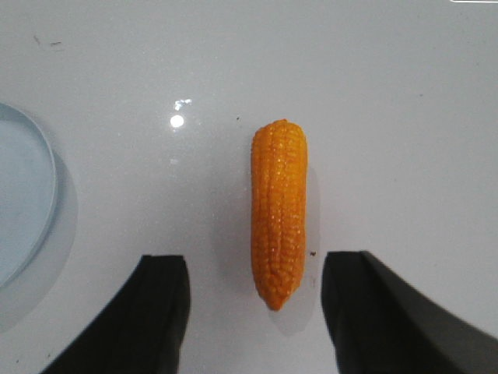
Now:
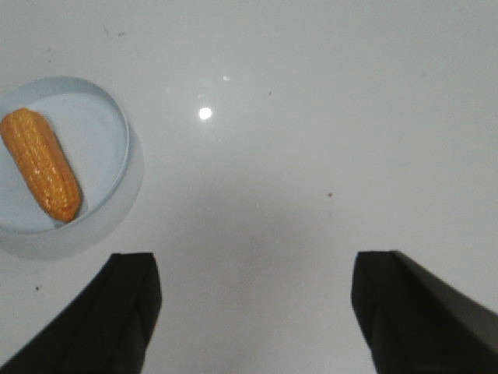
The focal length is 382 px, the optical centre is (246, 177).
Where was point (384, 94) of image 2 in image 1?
[376, 122]
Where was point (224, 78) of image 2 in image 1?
[184, 100]
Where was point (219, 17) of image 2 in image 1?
[176, 24]
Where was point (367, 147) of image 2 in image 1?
[358, 189]
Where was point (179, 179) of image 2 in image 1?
[121, 231]
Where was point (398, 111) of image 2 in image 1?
[394, 143]
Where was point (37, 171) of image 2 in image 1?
out of view
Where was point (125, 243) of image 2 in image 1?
[47, 319]
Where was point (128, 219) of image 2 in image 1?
[52, 285]
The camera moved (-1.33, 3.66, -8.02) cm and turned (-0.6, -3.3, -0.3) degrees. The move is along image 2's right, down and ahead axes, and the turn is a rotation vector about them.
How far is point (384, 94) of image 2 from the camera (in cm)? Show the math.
In image 1: (376, 122)
Lens distortion: small
Without the rotation = (376, 122) rotated by (0.6, 3.3, 0.3) degrees = (402, 117)
Shift in y = 117 − 94 = 23 px
Pixels from centre = 117 − 177 = -60 px
Depth = (focal length × move down − pixels from centre × move ahead) ÷ shift = (382 × 3.66 − (-60) × (-8.02)) ÷ 23 = (1398.12 − 481.2) ÷ 23 = 916.92 ÷ 23 = 39.9 cm
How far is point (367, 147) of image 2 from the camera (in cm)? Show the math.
In image 1: (358, 189)
Lens distortion: small
Without the rotation = (358, 189) rotated by (0.6, 3.3, 0.3) degrees = (382, 186)
Shift in y = 186 − 147 = 39 px
Pixels from centre = 186 − 177 = 9 px
Depth = (focal length × move down − pixels from centre × move ahead) ÷ shift = (382 × 3.66 − 9 × (-8.02)) ÷ 39 = (1398.12 − (-72.18)) ÷ 39 = 1470.3 ÷ 39 = 37.7 cm
